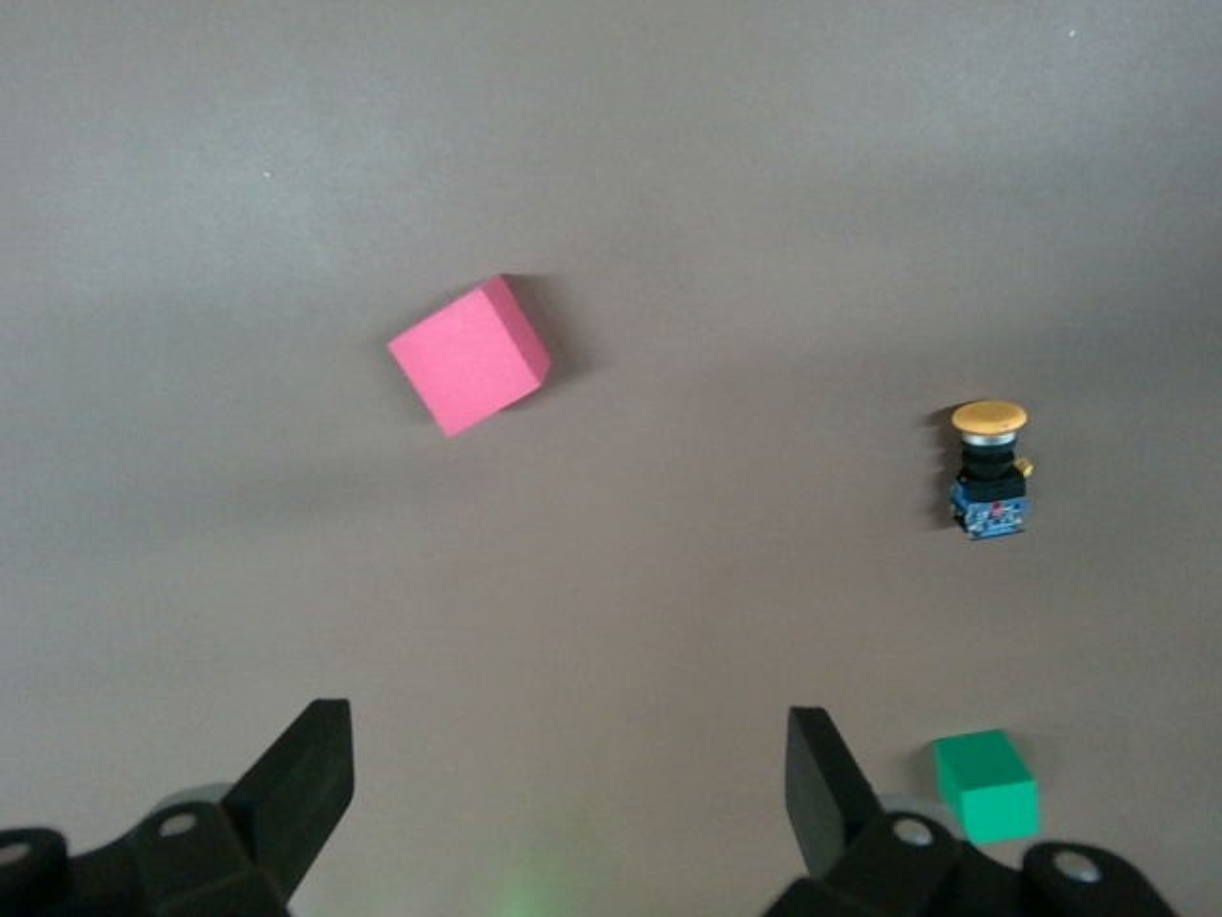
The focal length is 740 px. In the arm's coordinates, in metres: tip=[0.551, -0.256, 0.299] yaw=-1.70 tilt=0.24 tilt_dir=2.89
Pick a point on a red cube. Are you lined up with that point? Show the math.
Red cube: pixel (470, 356)
Spot straight below the gripper: (614, 408)
Error right in the image ≈ -0.071 m
Error up in the image ≈ 0.044 m
Image right, in the arm's axes = (cos(yaw), sin(yaw)) = (cos(-1.70), sin(-1.70)) = (-0.129, -0.992)
Image up, in the arm's axes = (-sin(yaw), cos(yaw)) = (0.992, -0.129)
Move = error right · image right + error up · image up = -0.071 · (-0.129, -0.992) + 0.044 · (0.992, -0.129) = (0.053, 0.065) m
Goal = tip + move = (0.551, -0.256) + (0.053, 0.065) = (0.604, -0.191) m
Distance to move = √(0.053² + 0.065²) = 0.084 m
Lined up (within 0.02 m)? 0.084 ≥ 0.02, so no
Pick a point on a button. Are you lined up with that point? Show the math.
Button: pixel (988, 470)
Spot straight below the gripper: (614, 408)
Error right in the image ≈ 0.219 m
Error up in the image ≈ -0.033 m
Image right, in the arm's axes = (cos(yaw), sin(yaw)) = (cos(-1.70), sin(-1.70)) = (-0.129, -0.992)
Image up, in the arm's axes = (-sin(yaw), cos(yaw)) = (0.992, -0.129)
Move = error right · image right + error up · image up = 0.219 · (-0.129, -0.992) + (-0.033) · (0.992, -0.129) = (-0.061, -0.213) m
Goal = tip + move = (0.551, -0.256) + (-0.061, -0.213) = (0.490, -0.469) m
Distance to move = √((-0.061)² + (-0.213)²) = 0.222 m
Lined up (within 0.02 m)? 0.222 ≥ 0.02, so no
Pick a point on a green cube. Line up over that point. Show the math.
Green cube: pixel (986, 786)
Spot straight below the gripper: (614, 408)
Error right in the image ≈ 0.243 m
Error up in the image ≈ -0.250 m
Image right, in the arm's axes = (cos(yaw), sin(yaw)) = (cos(-1.70), sin(-1.70)) = (-0.129, -0.992)
Image up, in the arm's axes = (-sin(yaw), cos(yaw)) = (0.992, -0.129)
Move = error right · image right + error up · image up = 0.243 · (-0.129, -0.992) + (-0.250) · (0.992, -0.129) = (-0.279, -0.209) m
Goal = tip + move = (0.551, -0.256) + (-0.279, -0.209) = (0.272, -0.465) m
Distance to move = √((-0.279)² + (-0.209)²) = 0.349 m
Lined up before the move (within 0.02 m)? 0.349 ≥ 0.02, so no
